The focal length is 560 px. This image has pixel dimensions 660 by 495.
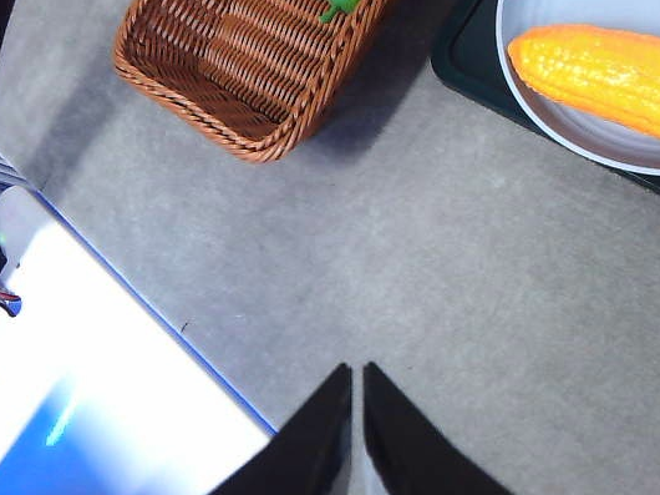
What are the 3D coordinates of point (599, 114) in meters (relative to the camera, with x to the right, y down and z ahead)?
(0.141, -0.070, 0.289)

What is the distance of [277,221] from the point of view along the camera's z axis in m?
0.407

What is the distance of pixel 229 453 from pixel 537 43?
0.320 metres

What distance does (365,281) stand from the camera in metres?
0.366

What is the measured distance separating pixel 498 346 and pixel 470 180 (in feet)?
0.336

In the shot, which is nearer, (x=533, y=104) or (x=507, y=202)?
(x=533, y=104)

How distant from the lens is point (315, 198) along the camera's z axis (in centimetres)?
39.6

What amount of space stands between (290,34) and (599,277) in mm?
276

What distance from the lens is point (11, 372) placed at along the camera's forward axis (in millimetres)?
504

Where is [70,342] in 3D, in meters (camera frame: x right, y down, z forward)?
(-0.214, 0.078, 0.478)

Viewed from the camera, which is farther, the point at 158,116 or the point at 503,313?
the point at 158,116

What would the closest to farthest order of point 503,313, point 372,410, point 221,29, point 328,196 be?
1. point 372,410
2. point 503,313
3. point 328,196
4. point 221,29

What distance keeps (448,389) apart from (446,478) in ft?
0.865

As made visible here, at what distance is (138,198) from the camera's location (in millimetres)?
476

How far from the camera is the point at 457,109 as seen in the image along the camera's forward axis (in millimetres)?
358

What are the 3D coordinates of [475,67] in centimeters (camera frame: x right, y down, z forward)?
(9.3, -11.5, 35.6)

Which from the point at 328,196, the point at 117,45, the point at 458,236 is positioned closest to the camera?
the point at 458,236

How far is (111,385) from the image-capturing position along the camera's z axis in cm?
44.8

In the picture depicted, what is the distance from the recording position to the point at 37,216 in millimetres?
529

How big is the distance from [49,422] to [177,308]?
0.152 m

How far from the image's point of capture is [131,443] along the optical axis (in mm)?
427

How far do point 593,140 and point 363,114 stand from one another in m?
0.153
